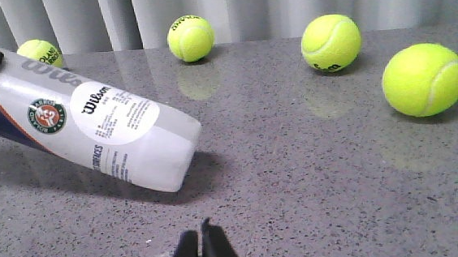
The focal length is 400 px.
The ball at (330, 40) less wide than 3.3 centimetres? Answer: no
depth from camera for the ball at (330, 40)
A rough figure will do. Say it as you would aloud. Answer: forty-six centimetres
